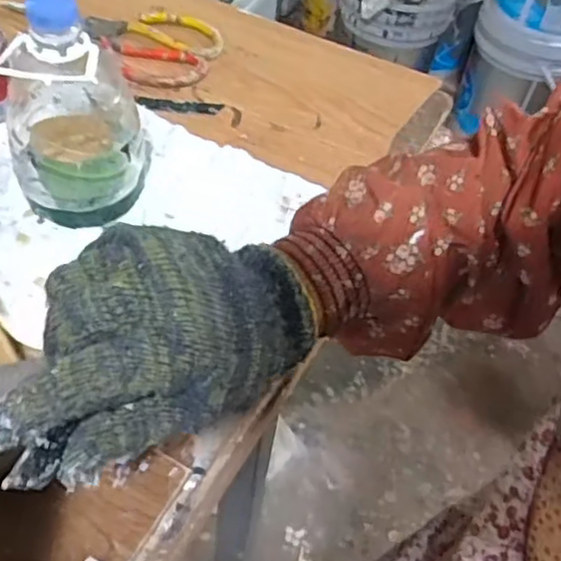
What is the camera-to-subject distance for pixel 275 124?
0.638 metres

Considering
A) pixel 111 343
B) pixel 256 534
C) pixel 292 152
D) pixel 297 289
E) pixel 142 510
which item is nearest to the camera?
pixel 111 343

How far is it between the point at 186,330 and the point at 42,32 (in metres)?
0.270

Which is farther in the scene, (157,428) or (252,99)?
(252,99)

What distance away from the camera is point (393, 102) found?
0.672m

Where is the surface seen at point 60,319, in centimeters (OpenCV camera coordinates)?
(-8.5, 1.5, 26.0)

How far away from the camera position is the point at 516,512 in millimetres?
271

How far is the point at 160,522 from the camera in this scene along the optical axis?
40.2cm

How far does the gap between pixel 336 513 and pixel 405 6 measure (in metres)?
1.260

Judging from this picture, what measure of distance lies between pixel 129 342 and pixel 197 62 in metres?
0.486

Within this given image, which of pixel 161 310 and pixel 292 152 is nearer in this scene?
pixel 161 310

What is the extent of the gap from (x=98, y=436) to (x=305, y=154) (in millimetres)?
399

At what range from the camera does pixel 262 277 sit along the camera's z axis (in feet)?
1.041

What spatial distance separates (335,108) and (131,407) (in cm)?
45.3

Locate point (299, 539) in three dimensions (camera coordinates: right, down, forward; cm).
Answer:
(3.3, 47.1, 126.4)

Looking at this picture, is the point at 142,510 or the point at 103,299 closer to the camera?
the point at 103,299

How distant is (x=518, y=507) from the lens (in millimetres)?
271

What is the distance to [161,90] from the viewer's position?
2.124ft

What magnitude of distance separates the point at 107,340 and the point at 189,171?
0.343m

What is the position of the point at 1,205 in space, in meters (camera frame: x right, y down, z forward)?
(-0.225, -0.060, 0.538)

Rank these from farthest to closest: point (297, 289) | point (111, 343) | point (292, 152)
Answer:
point (292, 152)
point (297, 289)
point (111, 343)

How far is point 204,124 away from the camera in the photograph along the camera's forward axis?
2.042ft

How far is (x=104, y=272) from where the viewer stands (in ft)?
0.900
